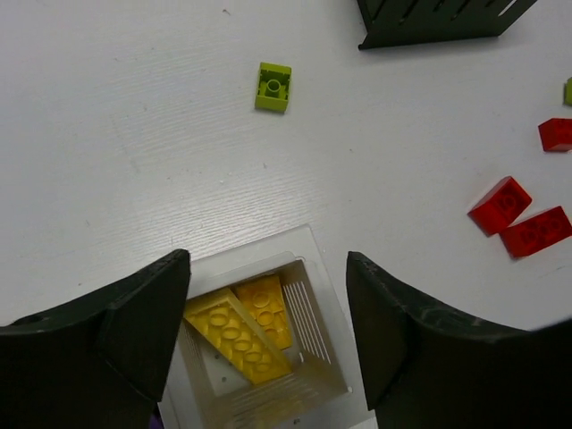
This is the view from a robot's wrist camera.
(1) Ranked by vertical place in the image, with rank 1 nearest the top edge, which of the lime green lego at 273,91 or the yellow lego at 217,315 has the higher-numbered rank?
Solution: the yellow lego
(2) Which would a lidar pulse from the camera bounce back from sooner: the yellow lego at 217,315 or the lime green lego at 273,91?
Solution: the yellow lego
